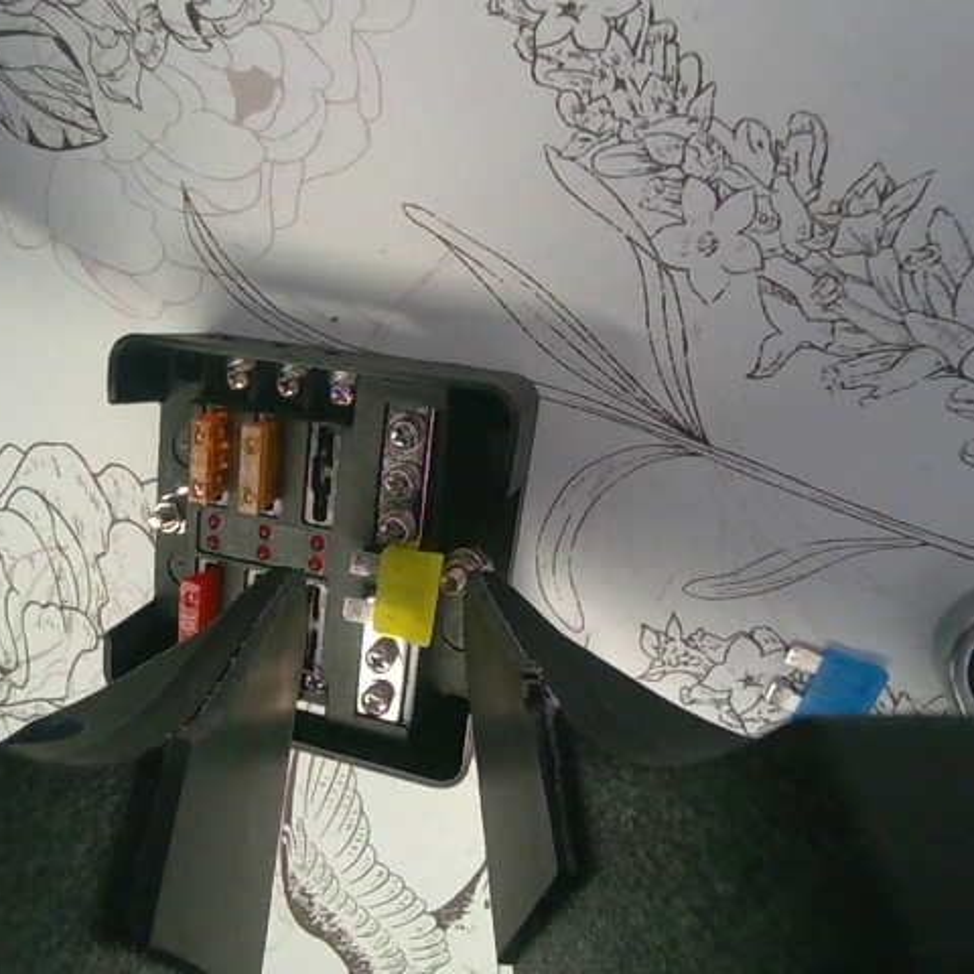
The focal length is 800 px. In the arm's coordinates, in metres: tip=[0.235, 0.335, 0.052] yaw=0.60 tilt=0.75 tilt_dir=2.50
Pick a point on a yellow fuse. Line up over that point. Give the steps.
Yellow fuse: pixel (410, 573)
Going straight down, the gripper lands at: (389, 567)
Offset right in the picture ≈ 0.004 m
Offset up in the picture ≈ -0.001 m
Picture right, in the arm's axes = (cos(yaw), sin(yaw)) = (cos(0.60), sin(0.60)) = (0.825, 0.565)
Picture up, in the arm's axes = (-sin(yaw), cos(yaw)) = (-0.565, 0.825)
Move = offset right · picture right + offset up · picture up = 0.004 · (0.825, 0.565) + (-0.001) · (-0.565, 0.825) = (0.004, 0.001) m
New position = tip + move = (0.235, 0.335) + (0.004, 0.001) = (0.239, 0.336) m
Distance to move = √(0.004² + 0.001²) = 0.004 m
Lined up before the move (within 0.02 m)? 0.004 < 0.02, so yes
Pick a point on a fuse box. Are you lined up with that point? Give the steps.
Fuse box: pixel (360, 471)
Going straight down, the gripper lands at: (389, 567)
Offset right in the picture ≈ -0.006 m
Offset up in the picture ≈ 0.019 m
Picture right, in the arm's axes = (cos(yaw), sin(yaw)) = (cos(0.60), sin(0.60)) = (0.825, 0.565)
Picture up, in the arm's axes = (-sin(yaw), cos(yaw)) = (-0.565, 0.825)
Move = offset right · picture right + offset up · picture up = -0.006 · (0.825, 0.565) + 0.019 · (-0.565, 0.825) = (-0.016, 0.012) m
New position = tip + move = (0.235, 0.335) + (-0.016, 0.012) = (0.219, 0.347) m
Distance to move = √((-0.016)² + 0.012²) = 0.02000 m
Lined up (within 0.02 m)? 0.02000 ≥ 0.02, so no
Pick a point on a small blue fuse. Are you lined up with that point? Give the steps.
Small blue fuse: pixel (843, 680)
Going straight down, the gripper lands at: (389, 567)
Offset right in the picture ≈ 0.092 m
Offset up in the picture ≈ -0.025 m
Picture right, in the arm's axes = (cos(yaw), sin(yaw)) = (cos(0.60), sin(0.60)) = (0.825, 0.565)
Picture up, in the arm's axes = (-sin(yaw), cos(yaw)) = (-0.565, 0.825)
Move = offset right · picture right + offset up · picture up = 0.092 · (0.825, 0.565) + (-0.025) · (-0.565, 0.825) = (0.090, 0.031) m
New position = tip + move = (0.235, 0.335) + (0.090, 0.031) = (0.325, 0.366) m
Distance to move = √(0.090² + 0.031²) = 0.095 m
Lined up (within 0.02 m)? 0.095 ≥ 0.02, so no
